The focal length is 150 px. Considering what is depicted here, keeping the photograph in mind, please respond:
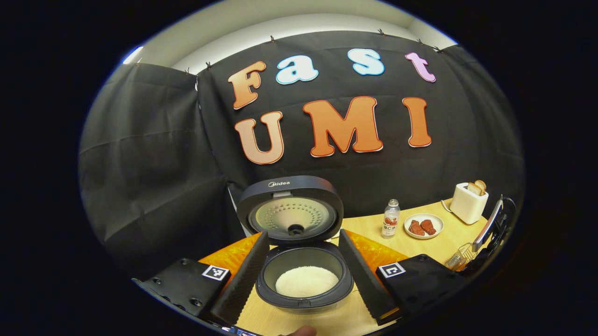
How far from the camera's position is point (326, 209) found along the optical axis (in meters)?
0.31

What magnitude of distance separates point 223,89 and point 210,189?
0.76 meters

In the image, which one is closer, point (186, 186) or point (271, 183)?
point (271, 183)

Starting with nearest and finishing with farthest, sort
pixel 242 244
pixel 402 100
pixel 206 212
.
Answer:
pixel 242 244 < pixel 402 100 < pixel 206 212

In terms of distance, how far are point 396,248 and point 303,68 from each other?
1.06 m

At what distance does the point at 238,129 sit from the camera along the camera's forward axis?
0.82 m

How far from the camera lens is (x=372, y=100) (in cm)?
57.6

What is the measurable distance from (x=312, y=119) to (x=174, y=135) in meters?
0.77

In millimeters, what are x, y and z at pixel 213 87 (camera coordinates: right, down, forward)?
(-632, -688, 802)

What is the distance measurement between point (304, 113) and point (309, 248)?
0.66m

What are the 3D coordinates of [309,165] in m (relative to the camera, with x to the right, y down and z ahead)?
(0.050, -0.023, 0.760)

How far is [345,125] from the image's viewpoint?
25.66 inches

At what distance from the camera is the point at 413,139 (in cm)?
55.6

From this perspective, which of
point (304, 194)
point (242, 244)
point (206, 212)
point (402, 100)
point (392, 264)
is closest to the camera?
point (392, 264)

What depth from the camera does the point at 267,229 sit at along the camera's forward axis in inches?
13.92

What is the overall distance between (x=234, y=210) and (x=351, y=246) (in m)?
1.08

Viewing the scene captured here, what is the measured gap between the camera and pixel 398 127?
571 millimetres

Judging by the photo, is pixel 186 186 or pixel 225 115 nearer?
pixel 186 186

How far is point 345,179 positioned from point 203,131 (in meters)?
0.95

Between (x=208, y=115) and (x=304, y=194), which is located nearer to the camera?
(x=304, y=194)

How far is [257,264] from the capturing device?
0.328 feet

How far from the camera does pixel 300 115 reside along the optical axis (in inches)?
27.69

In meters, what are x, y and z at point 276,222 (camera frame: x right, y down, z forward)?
(-0.055, 0.147, 0.341)
